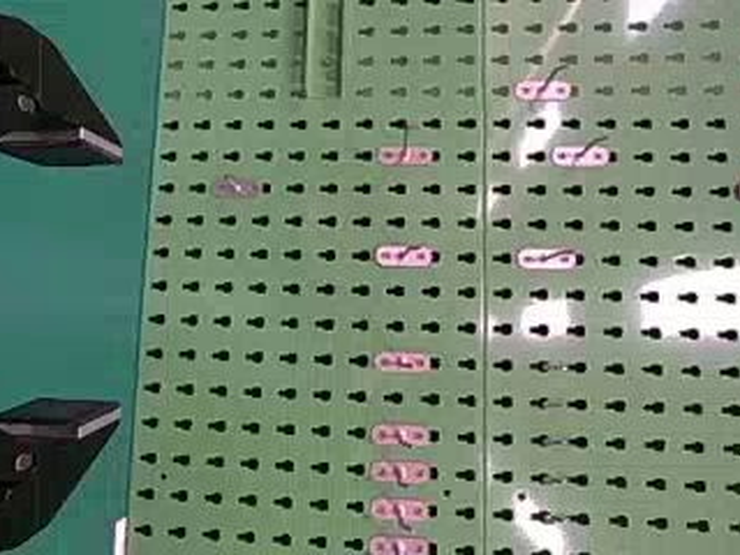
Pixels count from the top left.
From the lens, the surface at (590,186) is about 27.9 inches away.
The real-world distance between the surface at (354,519) and the surface at (655,479) is approximately 15.5 inches.
The estimated distance from the surface at (227,149) to the surface at (415,209) is 11.2 inches.
From the lens, the surface at (315,408) is about 26.1 inches away.
Measured from the camera, the surface at (415,209) is 27.7 inches away.
Going straight from the surface at (590,186) to the surface at (345,452) covers 19.4 inches.
